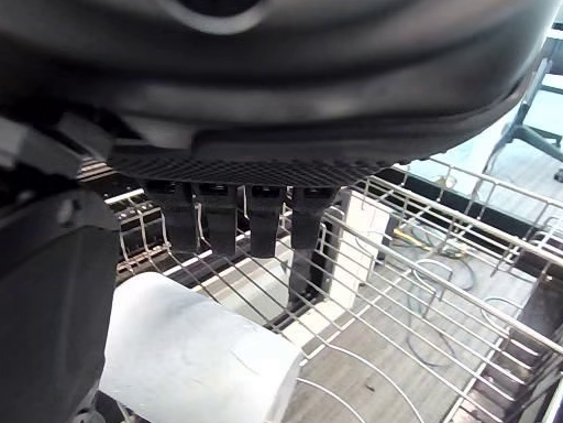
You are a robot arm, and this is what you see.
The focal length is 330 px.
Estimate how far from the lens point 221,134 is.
Roughly 6.2 cm.
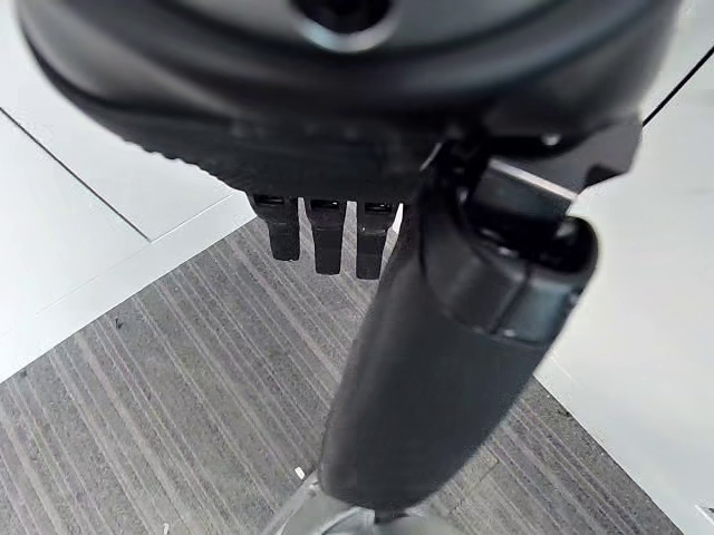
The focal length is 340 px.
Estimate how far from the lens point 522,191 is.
Roughly 5.1 cm.
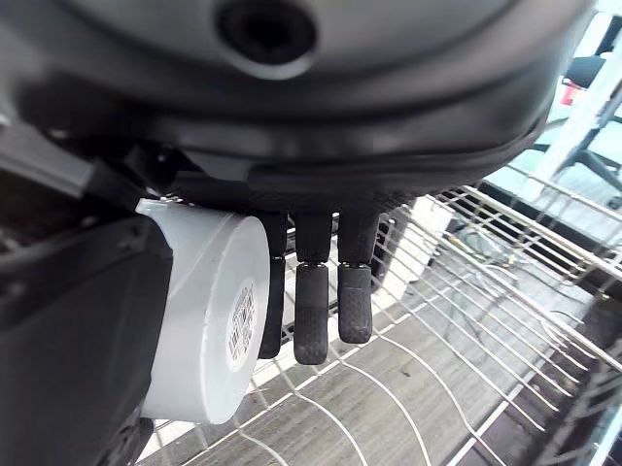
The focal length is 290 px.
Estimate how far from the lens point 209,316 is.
Roughly 7.6 cm.
